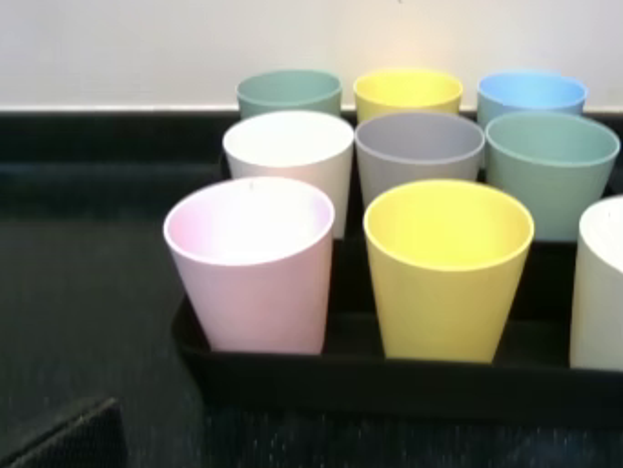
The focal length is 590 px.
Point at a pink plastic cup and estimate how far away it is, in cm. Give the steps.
Pixel: (246, 228)
Edges: (249, 179), (249, 350)
Apparent size = 350 - 179 = 171 px
Real size: about 8.9 cm
Depth = focal length * real size / apparent size = 590 * 8.9 / 171 = 30.7 cm
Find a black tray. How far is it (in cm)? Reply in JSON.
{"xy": [525, 388], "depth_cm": 26.9}
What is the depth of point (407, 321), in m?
0.271
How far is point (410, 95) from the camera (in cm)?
44.7
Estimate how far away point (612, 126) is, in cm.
46.5
